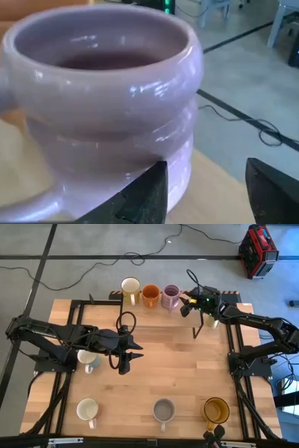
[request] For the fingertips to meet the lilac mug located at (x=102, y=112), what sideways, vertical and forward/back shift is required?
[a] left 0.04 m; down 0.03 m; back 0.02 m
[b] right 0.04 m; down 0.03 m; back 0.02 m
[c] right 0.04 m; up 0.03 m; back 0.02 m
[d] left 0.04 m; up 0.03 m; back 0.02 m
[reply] d
